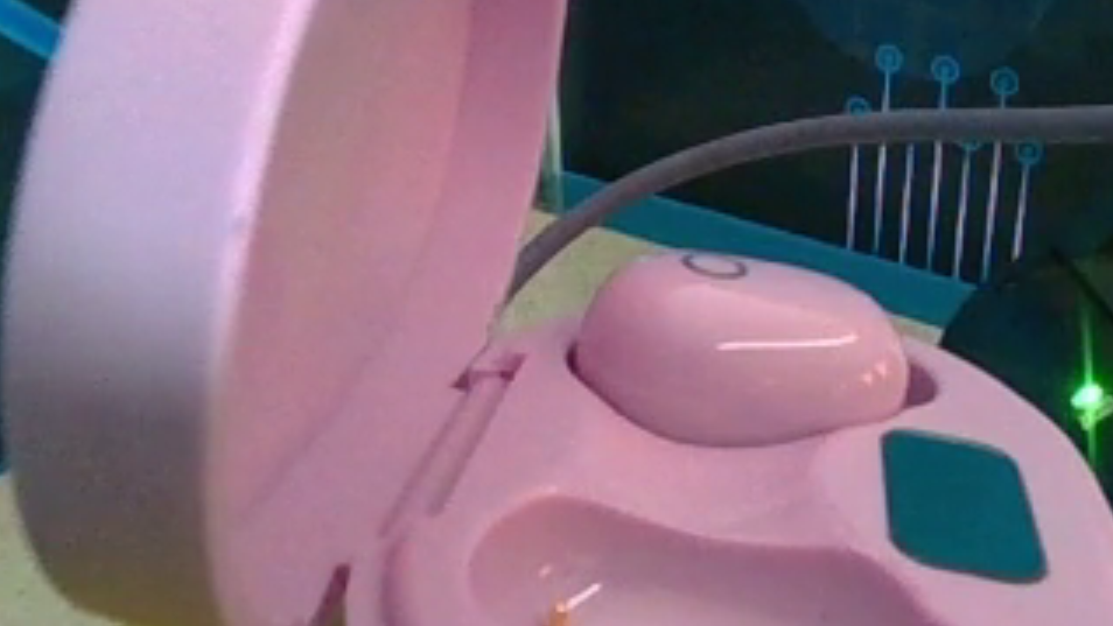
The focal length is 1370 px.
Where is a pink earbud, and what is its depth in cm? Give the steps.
Pixel: (726, 351)
Opposite edges: (575, 351), (901, 351)
Span in pixels = 901 − 575 = 326 px
Real span ≈ 2.0 cm
Depth = focal length × real span ÷ span in pixels = 1370 × 2.0 ÷ 326 = 8.4 cm
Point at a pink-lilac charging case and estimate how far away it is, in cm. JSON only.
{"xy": [383, 505], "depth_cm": 6.9}
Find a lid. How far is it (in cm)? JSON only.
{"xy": [253, 176], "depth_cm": 4.4}
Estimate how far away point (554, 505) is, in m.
0.07
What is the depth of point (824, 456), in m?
0.08
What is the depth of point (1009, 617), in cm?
6.3
